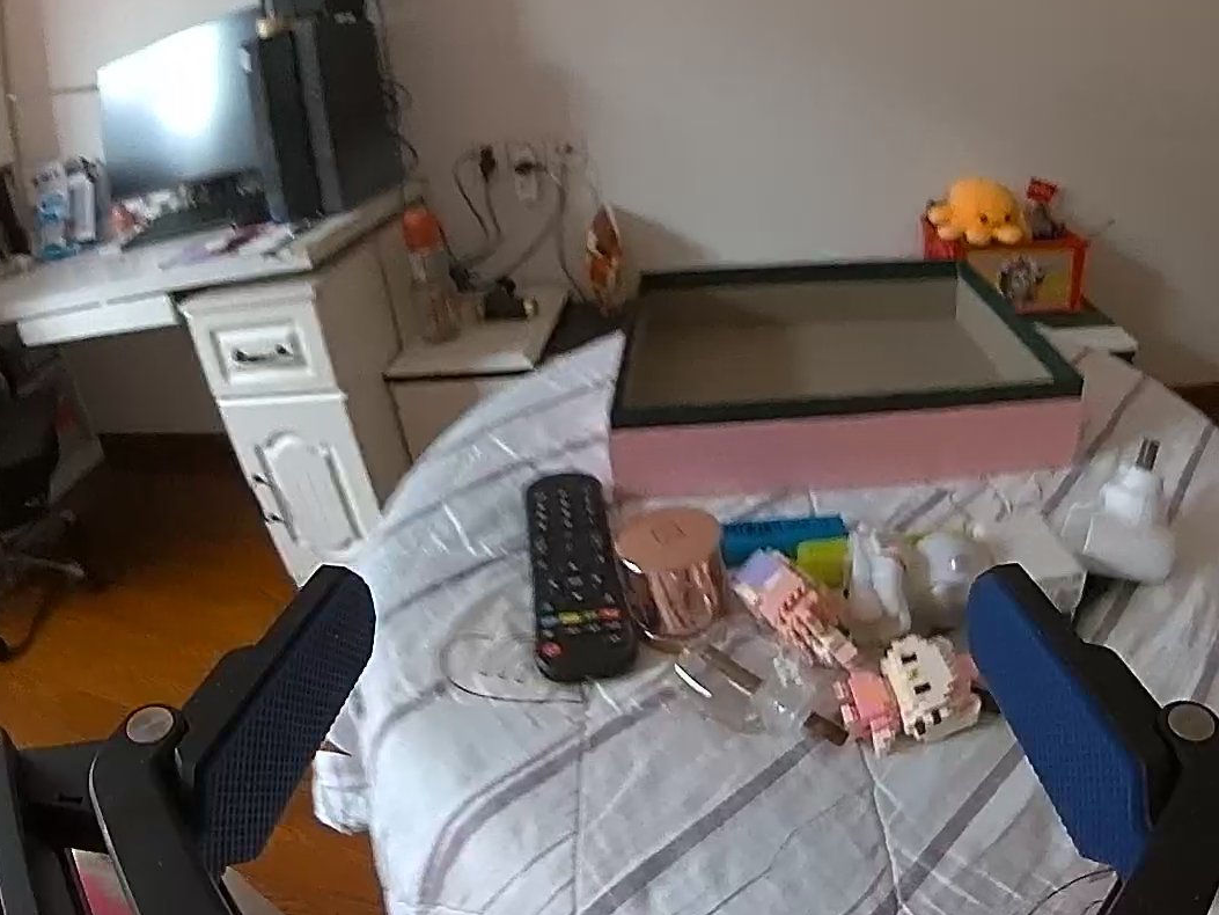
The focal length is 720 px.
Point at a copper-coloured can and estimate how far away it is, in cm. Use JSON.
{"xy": [674, 572], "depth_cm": 28.0}
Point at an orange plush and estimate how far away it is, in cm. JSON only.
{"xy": [990, 216], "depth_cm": 127.1}
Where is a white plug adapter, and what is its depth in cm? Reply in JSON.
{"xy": [1129, 529], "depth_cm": 27.2}
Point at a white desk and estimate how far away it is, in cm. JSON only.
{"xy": [266, 297], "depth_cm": 102.2}
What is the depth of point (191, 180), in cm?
131.5
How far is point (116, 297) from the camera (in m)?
1.024
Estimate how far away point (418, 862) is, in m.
0.213
